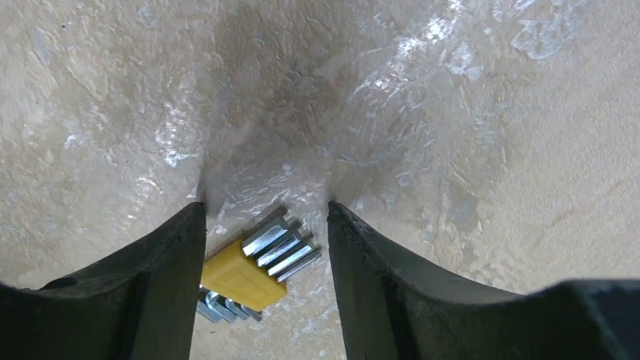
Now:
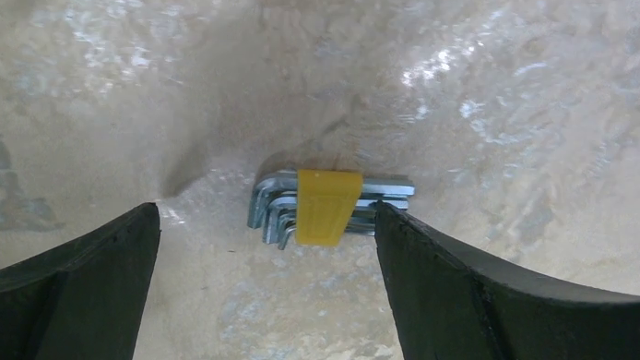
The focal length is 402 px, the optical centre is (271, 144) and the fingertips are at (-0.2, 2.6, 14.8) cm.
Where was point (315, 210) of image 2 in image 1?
[232, 287]
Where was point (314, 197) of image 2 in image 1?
[219, 282]
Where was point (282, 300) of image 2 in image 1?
[280, 354]
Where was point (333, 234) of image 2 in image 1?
[272, 291]
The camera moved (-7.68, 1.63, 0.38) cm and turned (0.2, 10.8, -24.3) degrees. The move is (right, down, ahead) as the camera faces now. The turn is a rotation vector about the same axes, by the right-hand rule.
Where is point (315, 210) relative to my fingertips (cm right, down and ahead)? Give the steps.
In image 1: (232, 287)
Lens distortion: small
Corrected for the turn = (232, 287) rotated by (-0.2, -10.8, 24.3) degrees = (95, 249)
Disparity in x = 95 - 315 = -220 px
Pixels from centre = 95 - 271 = -176 px
Depth = (focal length · move right - pixels from centre · move ahead) / disparity = (402 · (-7.68) - (-176) · 0.38) / (-220) = (-3087.36 - (-66.88)) / (-220) = -3020.48 / (-220) = 13.7 cm
Right of the camera = (x - centre x) · depth / focal length = (315 - 271) · 13.7 / 402 = 1.5 cm
Down from the camera = (y - centre y) · depth / focal length = (210 - 144) · 13.7 / 402 = 2.2 cm
Offset = (right, down, depth) - fingertips = (1.5, 2.2, 13.7) - (-0.2, 2.6, 14.8) = (1.7, -0.4, -1.1) cm
Between the fingers? maybe
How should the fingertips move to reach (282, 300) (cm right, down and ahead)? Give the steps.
In image 1: (280, 354)
Lens distortion: small
Corrected for the turn = (280, 354) rotated by (-0.2, -10.8, 24.3) degrees = (114, 331)
Disparity in x = 114 - 282 = -168 px
Pixels from centre = 114 - 271 = -157 px
Depth = (focal length · move right - pixels from centre · move ahead) / disparity = (402 · (-7.68) - (-157) · 0.38) / (-168) = (-3087.36 - (-59.66)) / (-168) = -3027.7 / (-168) = 18.0 cm
Right of the camera = (x - centre x) · depth / focal length = (282 - 271) · 18.0 / 402 = 0.5 cm
Down from the camera = (y - centre y) · depth / focal length = (300 - 144) · 18.0 / 402 = 7.0 cm
Offset = (right, down, depth) - fingertips = (0.5, 7.0, 18.0) - (-0.2, 2.6, 14.8) = (0.7, 4.4, 3.2) cm
Between the fingers? no
